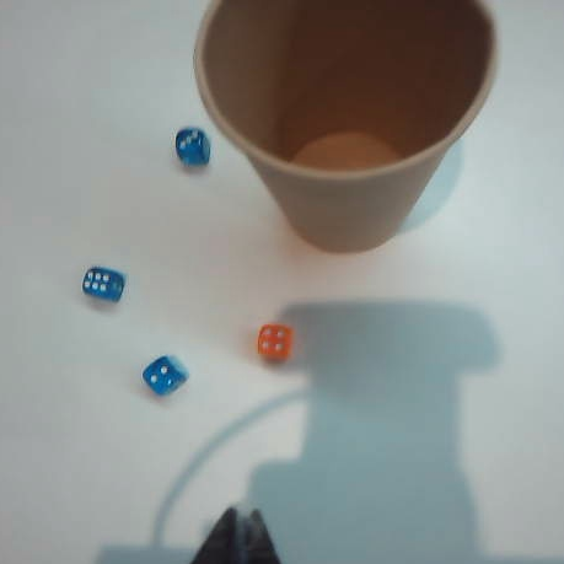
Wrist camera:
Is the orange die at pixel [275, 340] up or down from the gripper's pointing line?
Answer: down
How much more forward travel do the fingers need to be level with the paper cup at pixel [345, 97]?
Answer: 155 mm
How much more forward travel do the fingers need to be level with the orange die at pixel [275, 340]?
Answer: 104 mm
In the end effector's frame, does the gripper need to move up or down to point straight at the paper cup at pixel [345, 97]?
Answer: up
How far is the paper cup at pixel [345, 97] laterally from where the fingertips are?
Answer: 25 mm to the right
